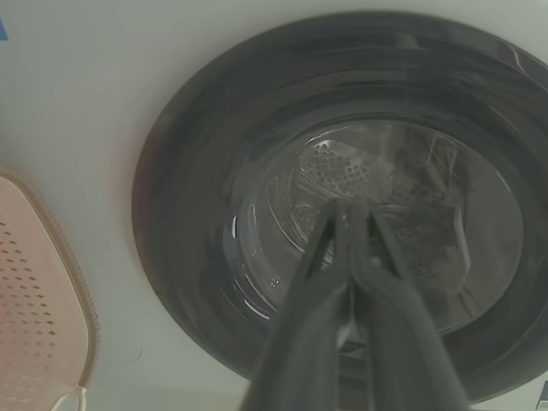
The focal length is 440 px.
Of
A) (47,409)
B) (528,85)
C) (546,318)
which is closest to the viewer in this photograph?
(528,85)

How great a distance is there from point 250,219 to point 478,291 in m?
0.267

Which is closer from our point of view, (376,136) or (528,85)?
(528,85)

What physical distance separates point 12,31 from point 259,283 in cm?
34.6

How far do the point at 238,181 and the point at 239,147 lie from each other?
0.043m

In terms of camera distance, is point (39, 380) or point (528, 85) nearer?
point (528, 85)

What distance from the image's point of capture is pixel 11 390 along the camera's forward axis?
546mm

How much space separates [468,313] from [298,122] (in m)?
0.297

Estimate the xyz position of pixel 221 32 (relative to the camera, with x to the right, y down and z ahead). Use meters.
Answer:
(-0.043, -0.146, 0.381)

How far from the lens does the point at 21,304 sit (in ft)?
1.881

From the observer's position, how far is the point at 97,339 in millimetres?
580

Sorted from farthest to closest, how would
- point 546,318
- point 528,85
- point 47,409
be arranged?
point 47,409 > point 546,318 > point 528,85

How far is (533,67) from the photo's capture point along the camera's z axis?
1.011ft

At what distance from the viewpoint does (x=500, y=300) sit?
45.5 cm

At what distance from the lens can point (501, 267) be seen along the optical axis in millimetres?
448

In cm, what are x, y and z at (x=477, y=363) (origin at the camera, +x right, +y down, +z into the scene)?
(22.9, 18.0, 47.8)

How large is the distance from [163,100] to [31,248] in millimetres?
234

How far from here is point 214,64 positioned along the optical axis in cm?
37.3

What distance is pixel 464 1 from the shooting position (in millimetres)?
315

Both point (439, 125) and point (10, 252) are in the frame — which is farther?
point (10, 252)

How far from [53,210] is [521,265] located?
0.525m

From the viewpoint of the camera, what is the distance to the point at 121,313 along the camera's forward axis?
647mm

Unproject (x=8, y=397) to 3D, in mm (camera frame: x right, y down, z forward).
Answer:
(-282, 207, 540)
